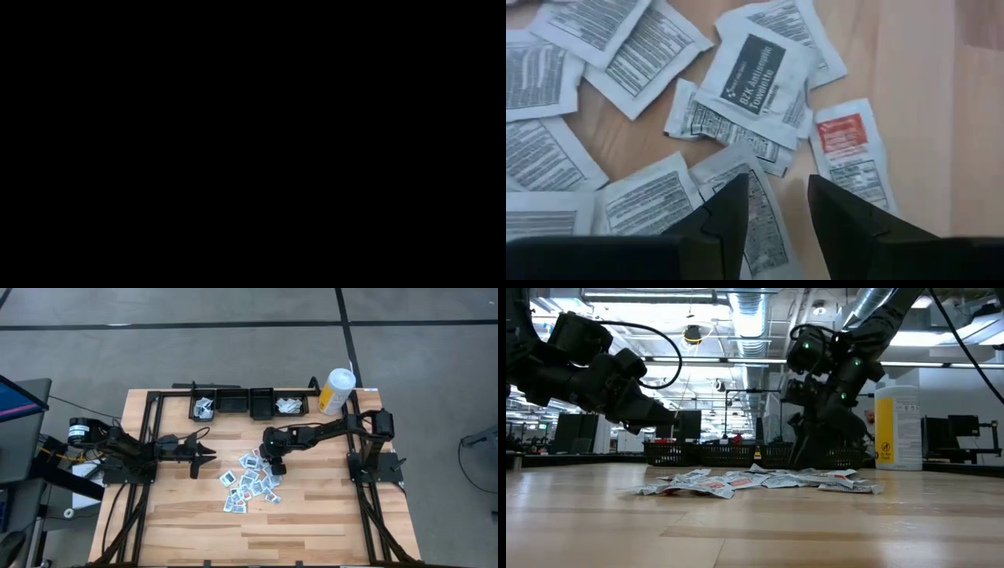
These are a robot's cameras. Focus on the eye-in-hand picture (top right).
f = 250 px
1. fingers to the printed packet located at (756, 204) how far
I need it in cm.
1.5
